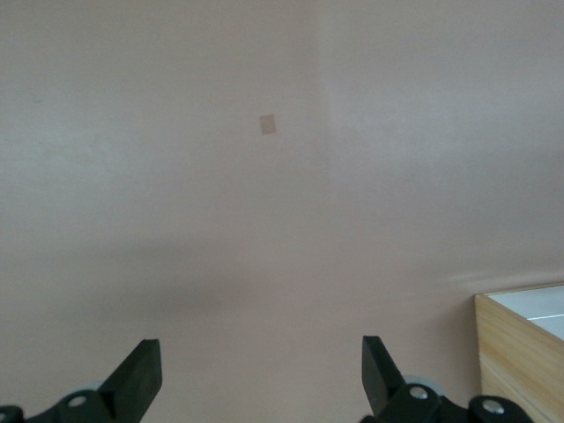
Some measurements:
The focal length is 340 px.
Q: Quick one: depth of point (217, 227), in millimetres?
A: Its depth is about 562 millimetres.
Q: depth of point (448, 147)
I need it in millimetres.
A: 553 millimetres from the camera.
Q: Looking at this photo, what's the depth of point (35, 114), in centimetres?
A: Estimated at 53.9 centimetres.
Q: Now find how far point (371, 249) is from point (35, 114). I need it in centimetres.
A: I'd say 58.5 centimetres.
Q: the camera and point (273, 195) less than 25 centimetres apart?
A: no
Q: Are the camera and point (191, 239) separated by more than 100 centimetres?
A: no
